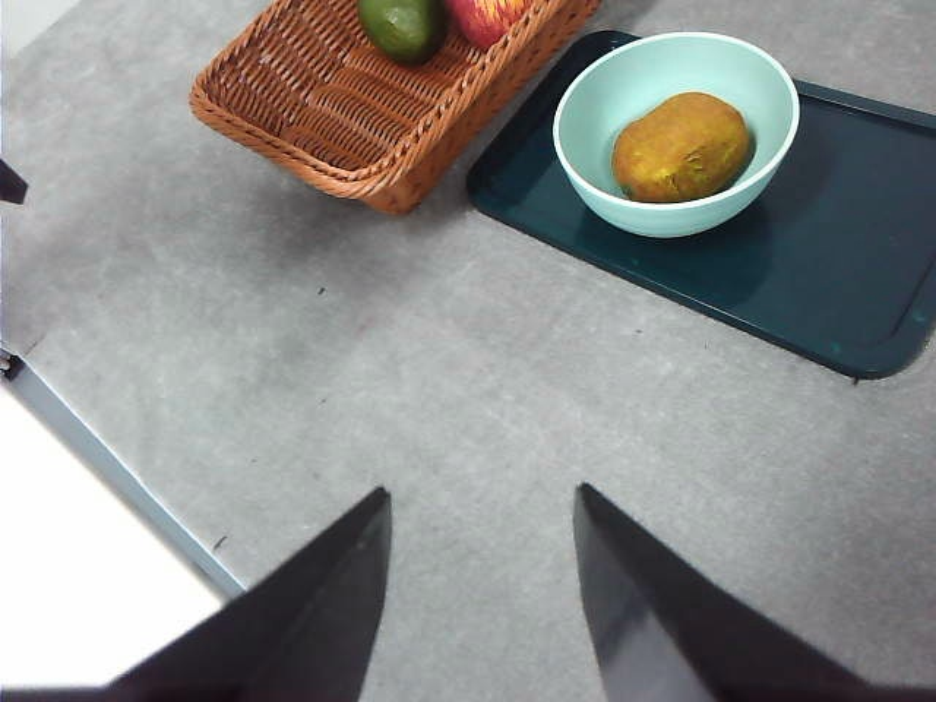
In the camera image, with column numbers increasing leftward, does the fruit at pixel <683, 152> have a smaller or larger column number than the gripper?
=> Smaller.
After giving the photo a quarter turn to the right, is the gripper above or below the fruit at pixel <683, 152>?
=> Above.
